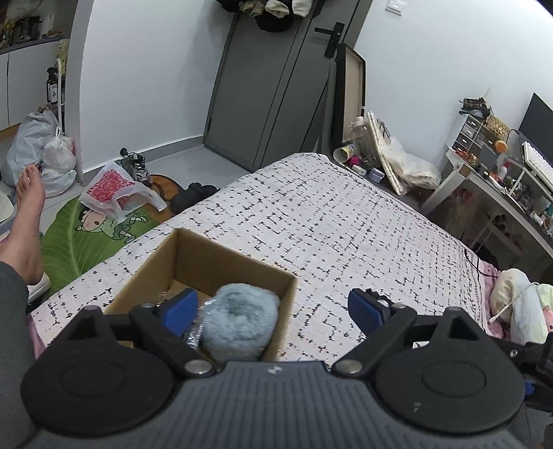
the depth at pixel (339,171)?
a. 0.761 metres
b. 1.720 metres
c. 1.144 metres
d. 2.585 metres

a. 0.761 metres

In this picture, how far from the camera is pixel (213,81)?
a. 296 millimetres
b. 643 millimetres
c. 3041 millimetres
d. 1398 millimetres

d. 1398 millimetres

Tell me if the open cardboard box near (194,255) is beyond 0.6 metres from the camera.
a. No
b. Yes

a. No

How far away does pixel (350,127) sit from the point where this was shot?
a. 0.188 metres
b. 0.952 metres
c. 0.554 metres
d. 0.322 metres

b. 0.952 metres

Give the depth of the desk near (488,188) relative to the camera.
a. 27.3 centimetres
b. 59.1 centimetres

b. 59.1 centimetres

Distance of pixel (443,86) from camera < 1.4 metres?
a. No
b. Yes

b. Yes

